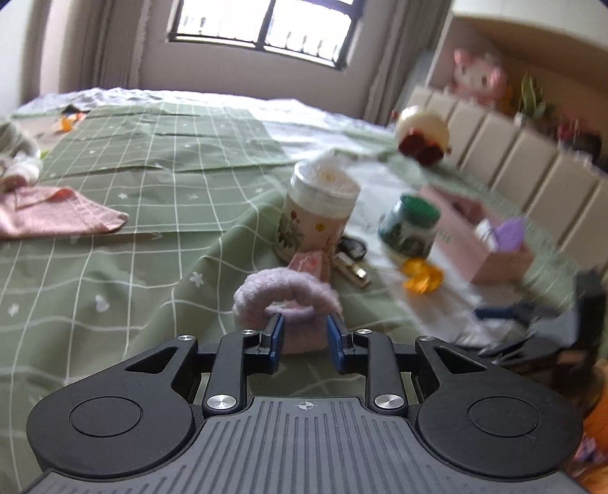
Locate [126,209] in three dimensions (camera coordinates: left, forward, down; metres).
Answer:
(0.225, 0.304, -0.052)

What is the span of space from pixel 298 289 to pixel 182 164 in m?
0.388

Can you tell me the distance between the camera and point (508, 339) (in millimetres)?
296

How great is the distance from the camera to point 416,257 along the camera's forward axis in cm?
37.6

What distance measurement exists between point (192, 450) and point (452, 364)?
3.07 inches

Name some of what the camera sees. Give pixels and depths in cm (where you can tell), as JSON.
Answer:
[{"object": "fluffy lilac rolled sock", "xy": [289, 300]}, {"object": "green checked bedspread", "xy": [125, 266], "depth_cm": 23.7}]

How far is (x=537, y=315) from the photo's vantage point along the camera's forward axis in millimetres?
253

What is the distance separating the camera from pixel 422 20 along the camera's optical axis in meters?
1.595

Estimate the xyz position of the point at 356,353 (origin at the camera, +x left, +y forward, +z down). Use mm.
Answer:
(-18, 97, 37)

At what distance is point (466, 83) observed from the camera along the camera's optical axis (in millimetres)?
1213

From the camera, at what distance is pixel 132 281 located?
0.741 feet

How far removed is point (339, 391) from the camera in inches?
7.74

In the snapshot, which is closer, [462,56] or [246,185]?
[246,185]

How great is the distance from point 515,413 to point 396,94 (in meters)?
2.400

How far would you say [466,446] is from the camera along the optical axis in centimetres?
4.1

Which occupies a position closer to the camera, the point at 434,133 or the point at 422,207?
the point at 422,207

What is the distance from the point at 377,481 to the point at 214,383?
1.90 inches

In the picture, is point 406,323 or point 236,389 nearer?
point 236,389
